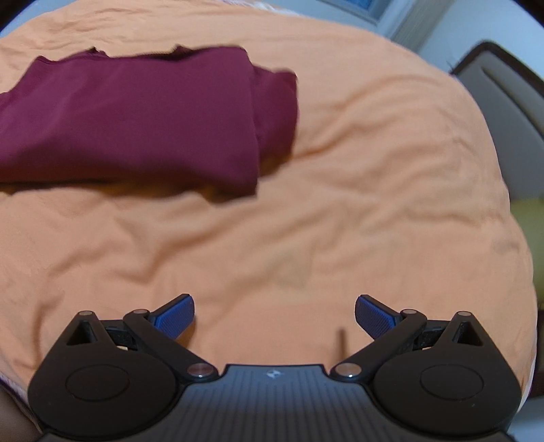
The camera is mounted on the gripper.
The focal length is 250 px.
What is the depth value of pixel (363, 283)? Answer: 210 mm
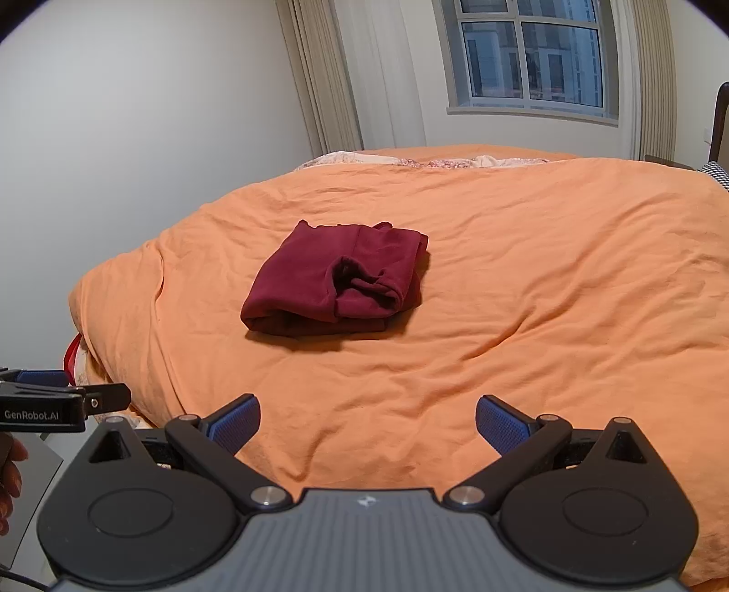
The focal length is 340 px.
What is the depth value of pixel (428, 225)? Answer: 628 mm
